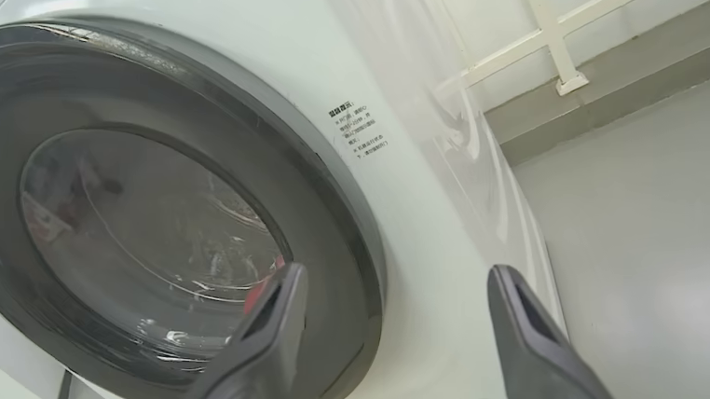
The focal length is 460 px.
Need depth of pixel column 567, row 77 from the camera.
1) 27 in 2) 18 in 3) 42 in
3)
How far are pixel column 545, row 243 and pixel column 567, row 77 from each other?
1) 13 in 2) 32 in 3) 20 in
3)
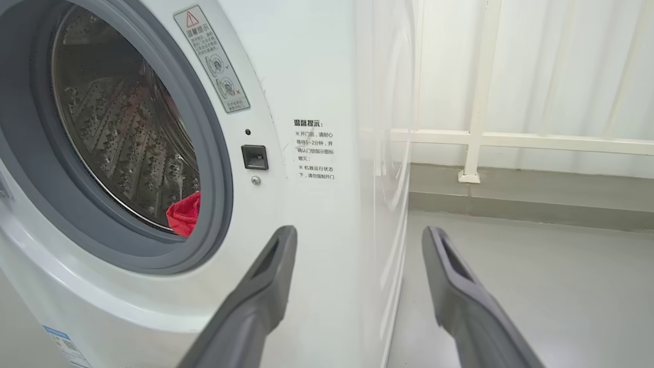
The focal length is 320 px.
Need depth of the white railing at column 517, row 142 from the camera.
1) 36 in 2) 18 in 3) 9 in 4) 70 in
1)
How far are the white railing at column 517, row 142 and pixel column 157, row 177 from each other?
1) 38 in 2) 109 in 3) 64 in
1)
